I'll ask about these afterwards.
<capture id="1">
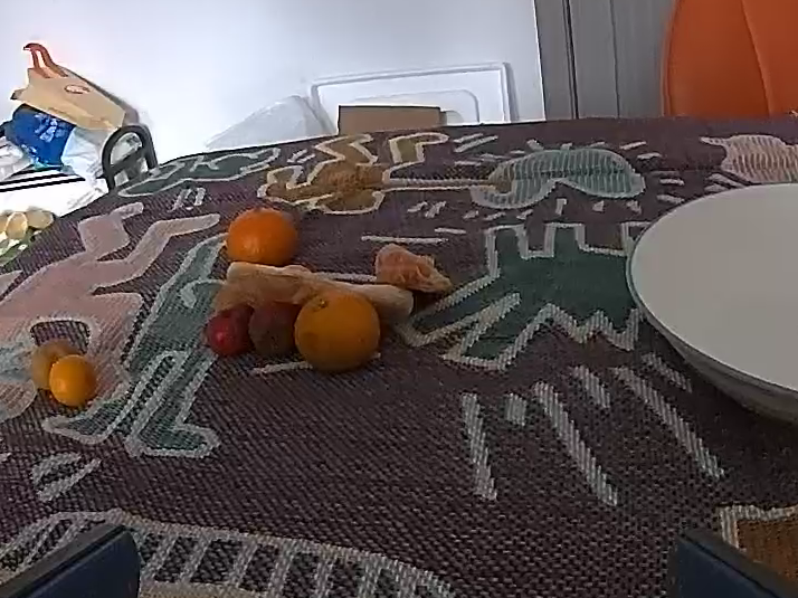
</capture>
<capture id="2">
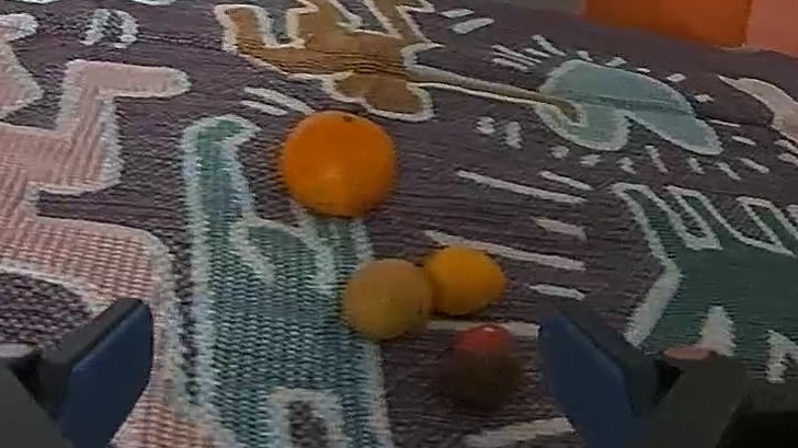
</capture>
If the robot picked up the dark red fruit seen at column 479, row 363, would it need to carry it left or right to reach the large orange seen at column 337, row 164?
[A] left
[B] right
[A] left
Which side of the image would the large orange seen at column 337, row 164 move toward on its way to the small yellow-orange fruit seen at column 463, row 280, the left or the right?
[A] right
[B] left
[A] right
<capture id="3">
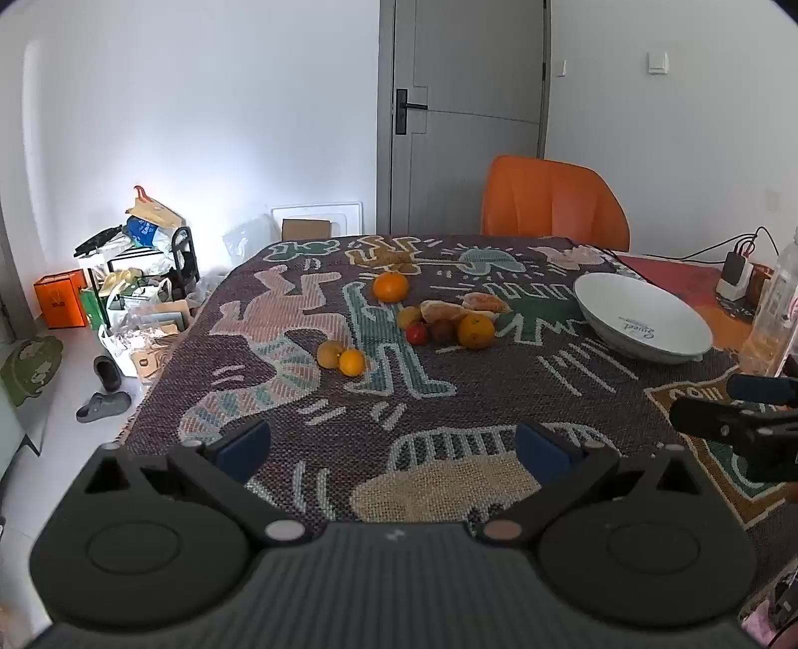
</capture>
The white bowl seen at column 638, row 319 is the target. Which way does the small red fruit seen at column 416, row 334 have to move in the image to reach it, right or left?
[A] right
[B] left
[A] right
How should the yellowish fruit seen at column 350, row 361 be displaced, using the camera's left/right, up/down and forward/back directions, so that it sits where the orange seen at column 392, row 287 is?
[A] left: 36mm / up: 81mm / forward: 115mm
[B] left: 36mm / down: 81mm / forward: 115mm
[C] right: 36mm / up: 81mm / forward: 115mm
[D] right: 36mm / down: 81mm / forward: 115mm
[C] right: 36mm / up: 81mm / forward: 115mm
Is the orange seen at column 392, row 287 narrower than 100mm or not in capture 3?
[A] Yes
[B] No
[A] Yes
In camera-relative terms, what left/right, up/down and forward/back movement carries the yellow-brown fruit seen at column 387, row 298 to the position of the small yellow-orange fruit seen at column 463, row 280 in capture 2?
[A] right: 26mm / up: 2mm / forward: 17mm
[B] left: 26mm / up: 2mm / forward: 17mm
[A] right: 26mm / up: 2mm / forward: 17mm
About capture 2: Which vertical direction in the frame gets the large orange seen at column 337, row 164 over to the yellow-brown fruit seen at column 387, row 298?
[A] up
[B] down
[B] down
